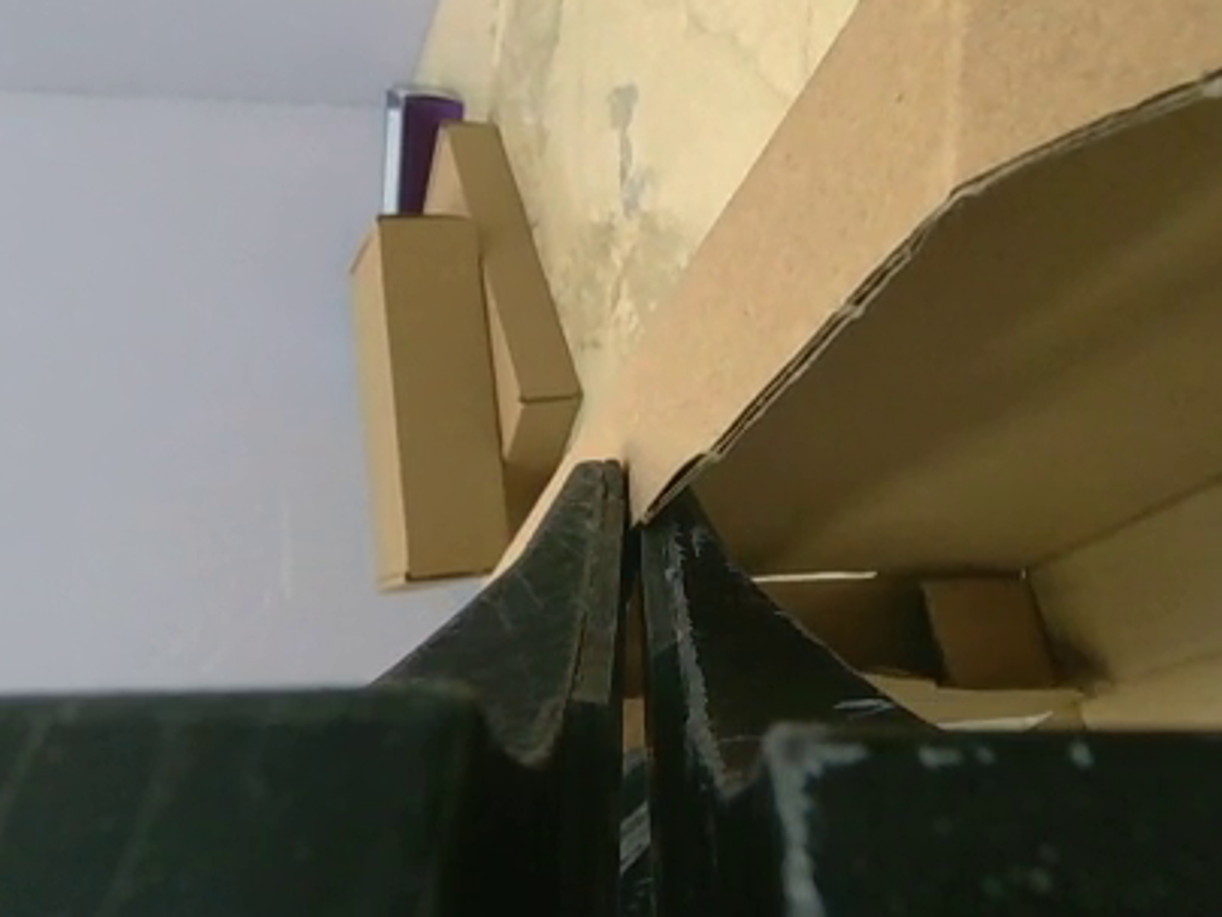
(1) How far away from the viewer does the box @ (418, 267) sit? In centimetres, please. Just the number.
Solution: 59.2
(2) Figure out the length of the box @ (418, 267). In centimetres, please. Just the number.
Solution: 17.7
